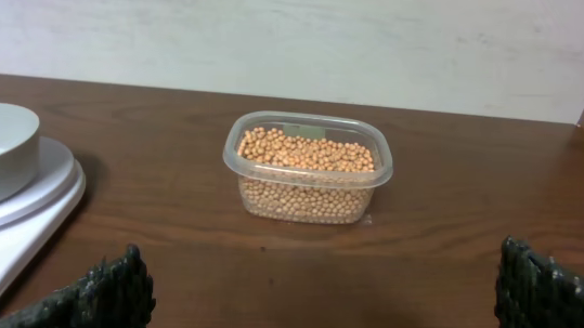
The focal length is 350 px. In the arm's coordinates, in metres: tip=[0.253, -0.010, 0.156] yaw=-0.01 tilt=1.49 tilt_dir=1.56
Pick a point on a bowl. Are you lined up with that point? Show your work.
Bowl: pixel (5, 123)
Going straight down, the gripper lands: below the image
Error right in the image ~ -0.275 m
Error up in the image ~ 0.218 m
Image right, in the arm's axes = (cos(yaw), sin(yaw)) = (cos(-0.01), sin(-0.01)) = (1.000, -0.010)
Image up, in the arm's axes = (-sin(yaw), cos(yaw)) = (0.010, 1.000)
Move = error right * image right + error up * image up = -0.275 * (1.000, -0.010) + 0.218 * (0.010, 1.000) = (-0.273, 0.221) m
Goal = tip + move = (0.253, -0.010) + (-0.273, 0.221) = (-0.020, 0.211) m
Length of the move = sqrt((-0.273)**2 + 0.221**2) = 0.351 m
Lined up (within 0.02 m)? 0.351 >= 0.02, so no
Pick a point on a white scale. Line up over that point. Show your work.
White scale: pixel (14, 224)
Going straight down, the gripper lands: below the image
Error right in the image ~ -0.228 m
Error up in the image ~ 0.145 m
Image right, in the arm's axes = (cos(yaw), sin(yaw)) = (cos(-0.01), sin(-0.01)) = (1.000, -0.010)
Image up, in the arm's axes = (-sin(yaw), cos(yaw)) = (0.010, 1.000)
Move = error right * image right + error up * image up = -0.228 * (1.000, -0.010) + 0.145 * (0.010, 1.000) = (-0.227, 0.147) m
Goal = tip + move = (0.253, -0.010) + (-0.227, 0.147) = (0.026, 0.137) m
Length of the move = sqrt((-0.227)**2 + 0.147**2) = 0.270 m
Lined up to begin with (within 0.02 m)? 0.270 >= 0.02, so no
